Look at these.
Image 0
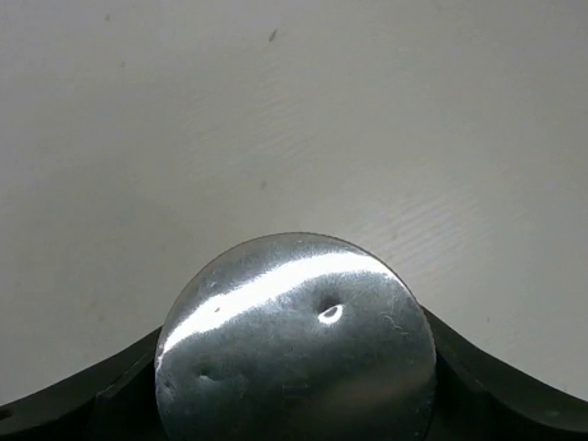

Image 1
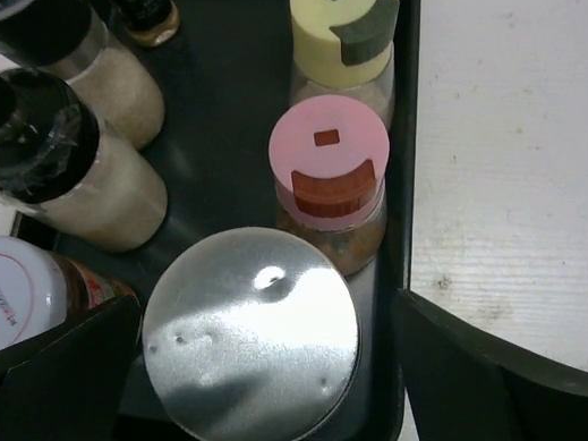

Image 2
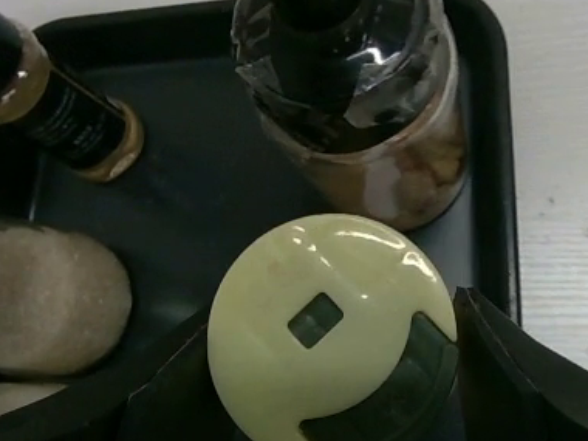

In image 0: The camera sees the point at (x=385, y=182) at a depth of 27.1cm.
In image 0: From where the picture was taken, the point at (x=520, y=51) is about 29.1cm away.
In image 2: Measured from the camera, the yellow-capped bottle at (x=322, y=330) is 11.2cm away.
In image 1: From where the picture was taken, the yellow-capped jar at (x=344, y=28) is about 19.0cm away.
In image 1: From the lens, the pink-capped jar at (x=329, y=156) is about 17.1cm away.
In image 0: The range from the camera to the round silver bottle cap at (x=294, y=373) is 9.3cm.
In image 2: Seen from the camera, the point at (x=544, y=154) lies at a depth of 24.2cm.
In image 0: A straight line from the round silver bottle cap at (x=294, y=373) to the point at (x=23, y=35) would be 29.4cm long.
